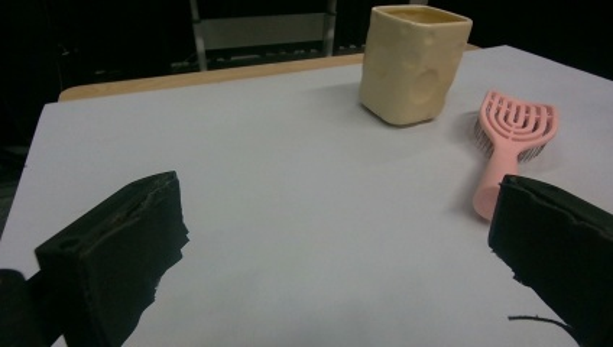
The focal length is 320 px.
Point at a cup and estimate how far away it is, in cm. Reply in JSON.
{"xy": [418, 33], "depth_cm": 29.0}
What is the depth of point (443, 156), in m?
0.317
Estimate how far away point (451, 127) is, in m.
0.364
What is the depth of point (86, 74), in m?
1.505
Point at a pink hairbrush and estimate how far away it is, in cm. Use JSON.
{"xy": [516, 126], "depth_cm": 31.5}
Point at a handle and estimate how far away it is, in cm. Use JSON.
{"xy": [503, 161], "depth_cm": 26.7}
